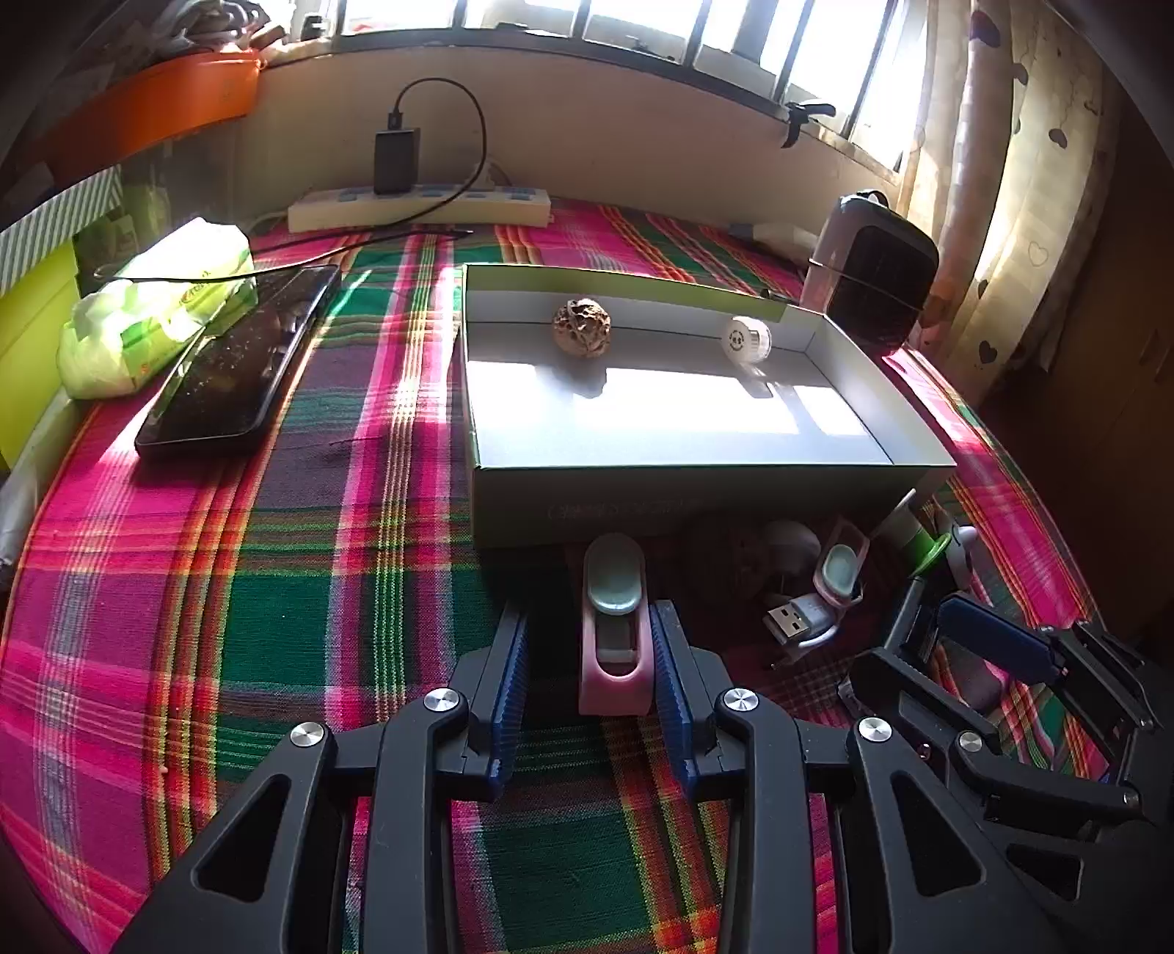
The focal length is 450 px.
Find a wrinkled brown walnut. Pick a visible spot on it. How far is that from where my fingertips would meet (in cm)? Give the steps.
Where the fingertips would meet: at (585, 616), depth ≈ 13.1 cm
Wrinkled brown walnut: at (580, 323), depth ≈ 20.3 cm
Forward = object depth - fingertip depth = 20.3 - 13.1 = 7.2 cm
Right of the fingertips ≈ -0.2 cm
Down from the fingertips ≈ -11.8 cm
Total distance = sqrt(forward^2 + right^2 + down^2) = sqrt(7.2^2 + (-0.2)^2 + (-11.8)^2) = 13.8 cm
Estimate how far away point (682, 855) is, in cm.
9.1
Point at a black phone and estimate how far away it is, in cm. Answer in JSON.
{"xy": [218, 398], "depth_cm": 14.5}
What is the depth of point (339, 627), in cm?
11.4
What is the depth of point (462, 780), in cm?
6.4
